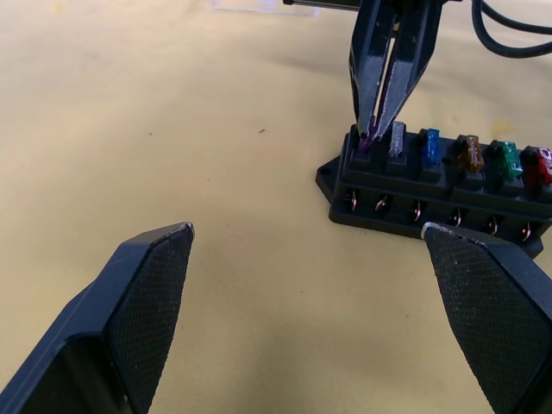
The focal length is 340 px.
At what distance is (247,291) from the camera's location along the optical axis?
0.455ft

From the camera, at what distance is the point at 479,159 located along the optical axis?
0.142 meters

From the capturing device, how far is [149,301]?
0.234 feet

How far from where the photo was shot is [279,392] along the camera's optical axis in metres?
0.118

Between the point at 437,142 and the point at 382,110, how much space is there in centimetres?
2.8

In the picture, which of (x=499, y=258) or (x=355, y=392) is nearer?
(x=499, y=258)

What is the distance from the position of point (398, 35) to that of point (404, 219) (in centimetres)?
7.9

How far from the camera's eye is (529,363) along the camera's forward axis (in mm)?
61

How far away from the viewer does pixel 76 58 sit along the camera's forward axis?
0.256 m

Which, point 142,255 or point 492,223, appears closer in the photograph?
point 142,255

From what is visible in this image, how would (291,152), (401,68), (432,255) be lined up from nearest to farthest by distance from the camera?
(432,255), (401,68), (291,152)

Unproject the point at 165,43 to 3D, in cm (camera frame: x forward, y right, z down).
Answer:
(27.0, -8.8, -13.2)

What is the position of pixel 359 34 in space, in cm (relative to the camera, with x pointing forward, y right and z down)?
(14.1, 3.5, -7.3)

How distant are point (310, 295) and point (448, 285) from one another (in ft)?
0.208

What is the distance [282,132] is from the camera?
0.201m

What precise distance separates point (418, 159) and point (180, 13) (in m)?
0.265

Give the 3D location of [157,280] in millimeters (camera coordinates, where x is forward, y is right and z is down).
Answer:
(75, -26, 16)

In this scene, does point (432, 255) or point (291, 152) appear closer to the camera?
point (432, 255)

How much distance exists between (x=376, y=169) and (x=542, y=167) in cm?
7.0

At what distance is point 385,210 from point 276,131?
8.1 cm

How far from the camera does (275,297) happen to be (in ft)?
0.457

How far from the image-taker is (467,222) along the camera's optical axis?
154 millimetres

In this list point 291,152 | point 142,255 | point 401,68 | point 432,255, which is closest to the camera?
point 142,255
